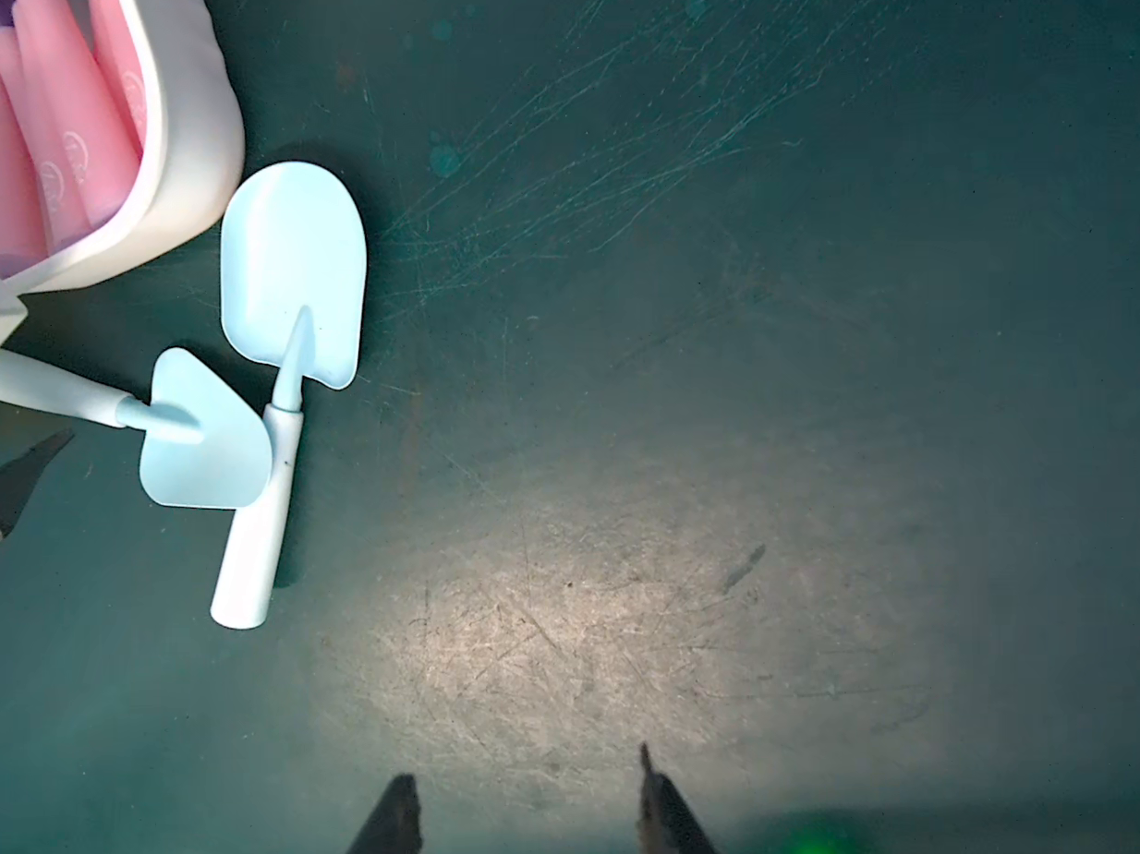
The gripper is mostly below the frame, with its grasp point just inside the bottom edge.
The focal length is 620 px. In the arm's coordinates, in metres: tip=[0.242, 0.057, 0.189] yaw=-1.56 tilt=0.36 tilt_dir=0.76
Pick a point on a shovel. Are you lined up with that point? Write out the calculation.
Shovel: pixel (290, 232)
Where the gripper would land: (624, 513)
Offset right in the image ≈ -0.147 m
Offset up in the image ≈ 0.110 m
Image right, in the arm's axes = (cos(yaw), sin(yaw)) = (cos(-1.56), sin(-1.56)) = (0.011, -1.000)
Image up, in the arm's axes = (-sin(yaw), cos(yaw)) = (1.000, 0.011)
Move = offset right * image right + offset up * image up = -0.147 * (0.011, -1.000) + 0.110 * (1.000, 0.011) = (0.108, 0.148) m
Target = tip + move = (0.242, 0.057) + (0.108, 0.148) = (0.350, 0.205) m
Length of the move = sqrt(0.108^2 + 0.148^2) = 0.183 m
Lined up (within 0.02 m)? 0.183 >= 0.02, so no
